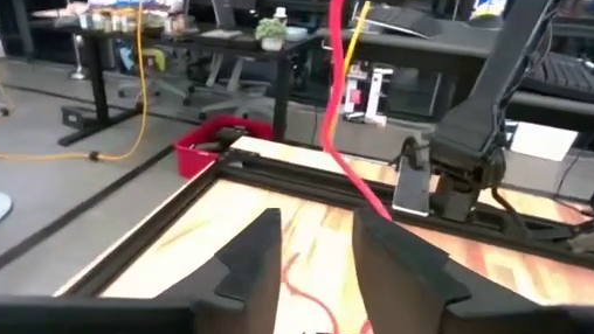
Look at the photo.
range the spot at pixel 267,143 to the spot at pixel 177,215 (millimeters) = 297
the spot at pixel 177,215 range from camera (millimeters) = 517
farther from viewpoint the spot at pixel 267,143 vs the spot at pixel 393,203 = spot at pixel 267,143
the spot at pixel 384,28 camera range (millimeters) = 908
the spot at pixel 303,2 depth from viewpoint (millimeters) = 3234
